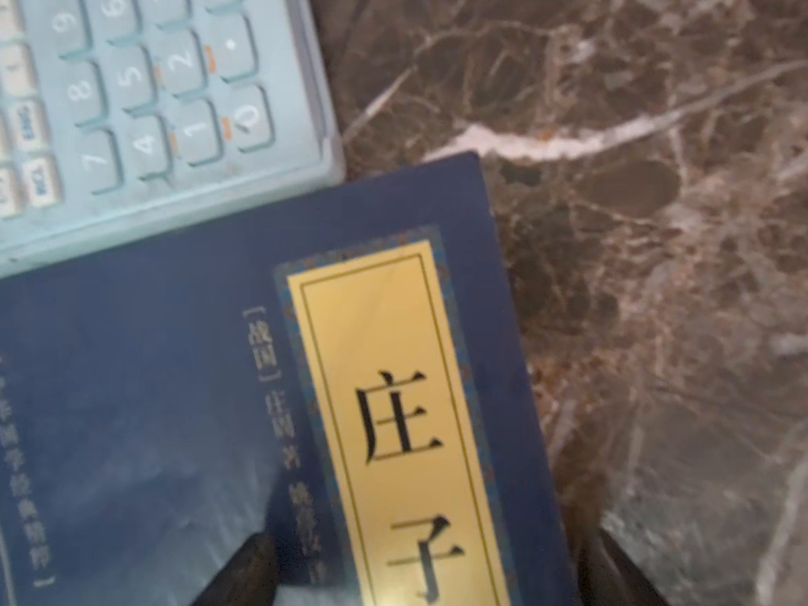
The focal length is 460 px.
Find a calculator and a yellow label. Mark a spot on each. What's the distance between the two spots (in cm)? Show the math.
Calculator: at (48, 66), depth ≈ 9.3 cm
Yellow label: at (371, 314), depth ≈ 8.3 cm
Gap in the image plane ≈ 8.1 cm
Depth gap = 9.3 - 8.3 = 1.0 cm
Total distance = √(gap in the image plane² + depth gap²) = √(8.1² + 1.0²) = 8.2 cm
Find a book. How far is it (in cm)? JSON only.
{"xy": [258, 371], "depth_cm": 8.5}
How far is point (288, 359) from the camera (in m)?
0.085
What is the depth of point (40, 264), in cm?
9.6
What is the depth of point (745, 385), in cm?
10.2
